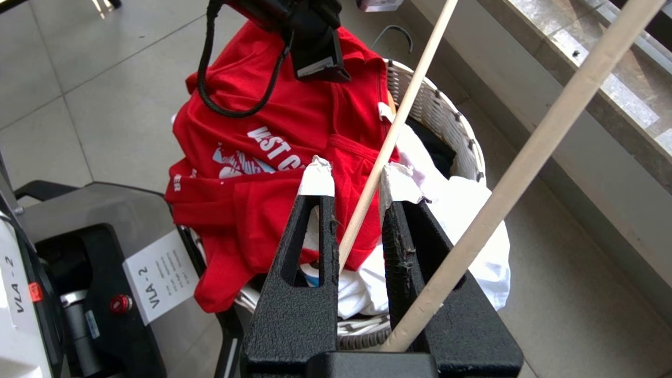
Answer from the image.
Question: In three-dimensional space, how far apart are the point at <2, 80> and the point at <124, 308> (m)? Reply in plain English.
Answer: Straight-line distance, the point at <2, 80> to the point at <124, 308>: 0.985 metres.

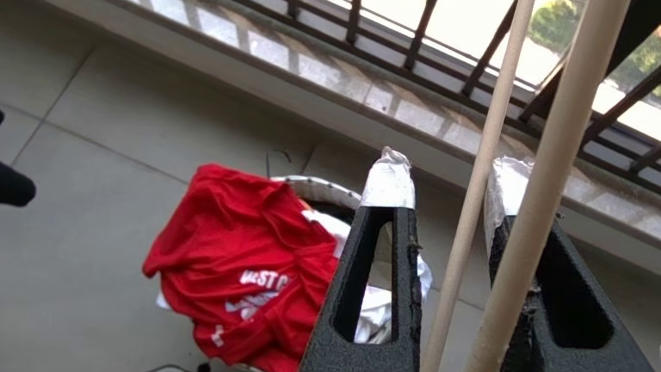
Question: In three-dimensional space, how far apart are the red shirt at <240, 272> and the point at <118, 20> (m)? Reply in plain English.
Answer: Straight-line distance, the red shirt at <240, 272> to the point at <118, 20>: 0.737 metres.

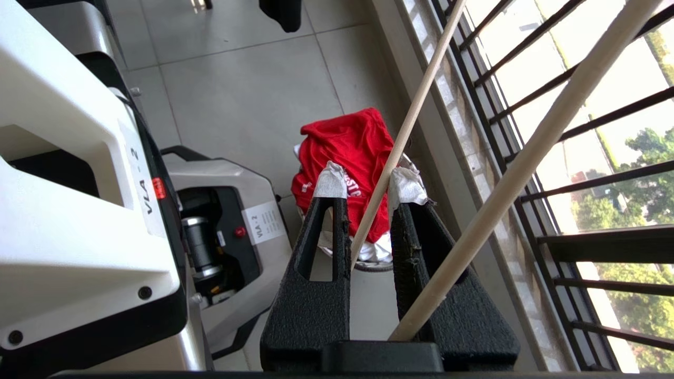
Question: In three-dimensional space, how far apart are the garment at <345, 157> and the point at <423, 26> (m)? Reply in plain English.
Answer: Straight-line distance, the garment at <345, 157> to the point at <423, 26>: 0.595 metres.

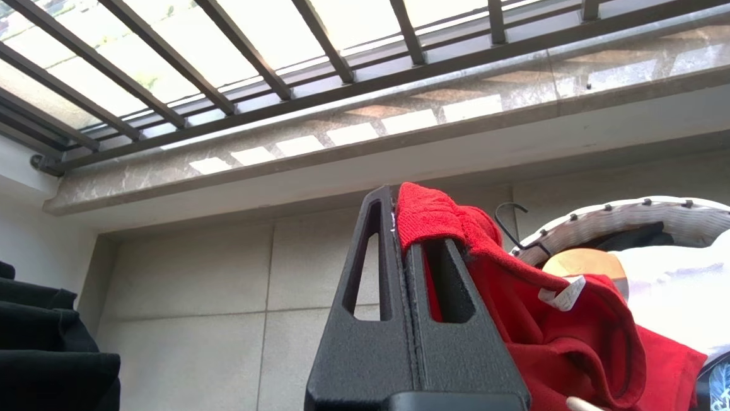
Question: In three-dimensional space, how far apart are the point at <584, 50> and the point at <290, 336> (m)? Reply in plain English.
Answer: Straight-line distance, the point at <584, 50> to the point at <290, 336>: 0.836 metres.

